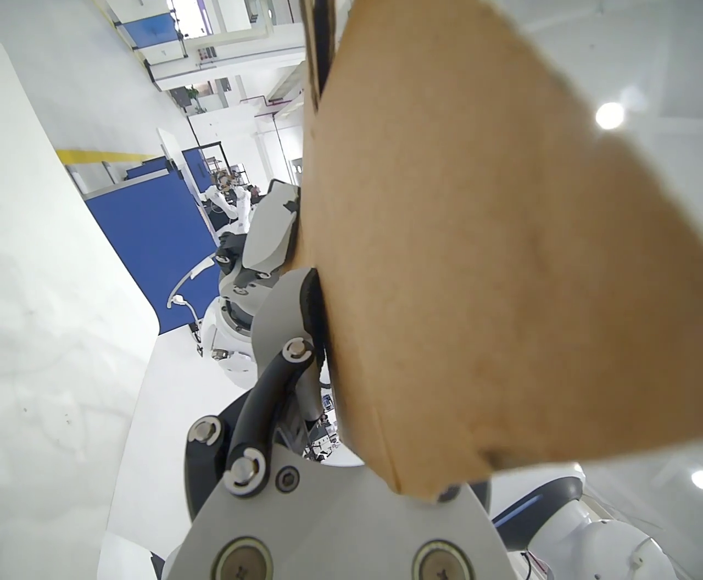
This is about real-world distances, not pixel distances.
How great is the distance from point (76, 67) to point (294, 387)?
12.642 feet

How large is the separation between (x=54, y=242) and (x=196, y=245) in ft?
2.471

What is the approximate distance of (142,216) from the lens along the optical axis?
95.5 centimetres

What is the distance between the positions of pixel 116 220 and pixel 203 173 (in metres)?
2.382

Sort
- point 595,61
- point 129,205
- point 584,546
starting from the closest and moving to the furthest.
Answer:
point 584,546
point 129,205
point 595,61

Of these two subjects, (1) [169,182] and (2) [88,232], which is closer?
(2) [88,232]

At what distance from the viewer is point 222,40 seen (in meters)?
4.597

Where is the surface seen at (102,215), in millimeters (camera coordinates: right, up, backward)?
(-866, 297, -901)

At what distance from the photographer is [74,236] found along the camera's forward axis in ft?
1.333

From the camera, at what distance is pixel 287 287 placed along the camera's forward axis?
103mm

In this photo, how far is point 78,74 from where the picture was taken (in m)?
2.143

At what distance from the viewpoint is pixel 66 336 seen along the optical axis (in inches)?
12.73

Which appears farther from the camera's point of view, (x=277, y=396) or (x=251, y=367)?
(x=251, y=367)

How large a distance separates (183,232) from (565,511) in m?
1.296

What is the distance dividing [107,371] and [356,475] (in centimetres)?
47.8

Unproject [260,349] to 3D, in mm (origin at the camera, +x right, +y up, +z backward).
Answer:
(-29, -19, -94)

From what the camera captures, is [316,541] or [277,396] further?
[277,396]

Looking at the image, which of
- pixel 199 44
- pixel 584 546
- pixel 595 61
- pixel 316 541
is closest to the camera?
pixel 316 541

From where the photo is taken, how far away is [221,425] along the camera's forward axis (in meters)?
0.072

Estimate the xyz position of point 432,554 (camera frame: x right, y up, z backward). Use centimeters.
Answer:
(1.8, -5.2, -4.9)

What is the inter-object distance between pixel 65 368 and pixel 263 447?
0.405 metres

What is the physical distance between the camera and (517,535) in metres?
0.313

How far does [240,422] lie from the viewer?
68 mm
